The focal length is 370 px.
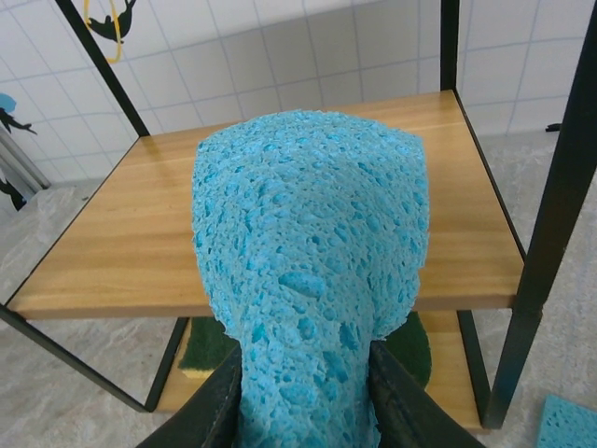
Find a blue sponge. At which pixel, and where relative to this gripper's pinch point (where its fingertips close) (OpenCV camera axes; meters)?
(569, 425), offset (0.182, 0.103, 0.154)

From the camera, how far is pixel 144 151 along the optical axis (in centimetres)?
33.1

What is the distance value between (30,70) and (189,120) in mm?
268

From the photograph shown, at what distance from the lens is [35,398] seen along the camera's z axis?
378mm

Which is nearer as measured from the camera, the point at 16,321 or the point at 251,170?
the point at 251,170

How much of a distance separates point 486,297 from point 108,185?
0.942ft

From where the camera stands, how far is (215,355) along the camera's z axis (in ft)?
1.069

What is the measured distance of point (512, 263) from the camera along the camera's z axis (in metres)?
0.165

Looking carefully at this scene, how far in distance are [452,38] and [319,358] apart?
27.5 centimetres

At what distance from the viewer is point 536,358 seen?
29.7 centimetres

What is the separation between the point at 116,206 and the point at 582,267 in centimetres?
41.9

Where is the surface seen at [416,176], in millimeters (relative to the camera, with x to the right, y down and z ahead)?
(32, -13, 102)

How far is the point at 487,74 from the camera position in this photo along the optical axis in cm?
48.9

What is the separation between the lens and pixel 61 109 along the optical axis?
2.077ft

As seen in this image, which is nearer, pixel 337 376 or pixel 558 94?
pixel 337 376

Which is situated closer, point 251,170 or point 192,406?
point 192,406

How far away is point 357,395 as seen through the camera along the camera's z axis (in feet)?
0.241

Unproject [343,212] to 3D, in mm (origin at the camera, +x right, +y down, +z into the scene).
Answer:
(10, -3, 89)
